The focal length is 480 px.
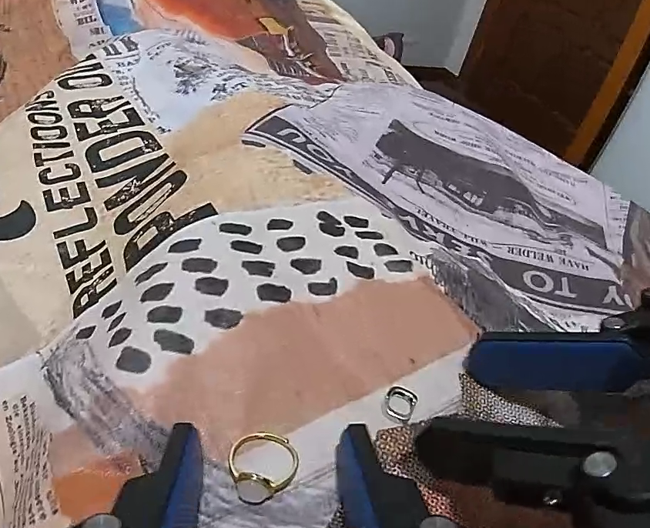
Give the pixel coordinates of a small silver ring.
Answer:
[400, 402]

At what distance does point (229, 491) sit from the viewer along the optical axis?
0.107 metres

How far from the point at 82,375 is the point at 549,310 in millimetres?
191

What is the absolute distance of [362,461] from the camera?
0.097 m

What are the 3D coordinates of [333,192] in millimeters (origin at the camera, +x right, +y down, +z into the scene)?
(4, -32, 210)

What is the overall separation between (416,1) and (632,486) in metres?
2.137

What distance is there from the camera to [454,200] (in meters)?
0.269

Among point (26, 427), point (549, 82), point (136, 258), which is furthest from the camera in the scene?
point (549, 82)

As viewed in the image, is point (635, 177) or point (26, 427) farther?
point (635, 177)

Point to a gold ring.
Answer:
[262, 466]

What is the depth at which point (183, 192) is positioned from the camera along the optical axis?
0.193 metres

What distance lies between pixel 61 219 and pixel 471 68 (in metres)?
2.242

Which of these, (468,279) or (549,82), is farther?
(549,82)

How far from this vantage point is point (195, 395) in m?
0.122

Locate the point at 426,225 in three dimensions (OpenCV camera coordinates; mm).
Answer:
(51, -20, 234)

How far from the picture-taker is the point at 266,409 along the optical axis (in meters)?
0.126

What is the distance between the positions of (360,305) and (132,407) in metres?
0.083

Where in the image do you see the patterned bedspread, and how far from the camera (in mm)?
(310, 195), 202 mm

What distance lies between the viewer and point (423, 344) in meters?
0.156

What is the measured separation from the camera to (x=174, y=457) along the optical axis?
94mm
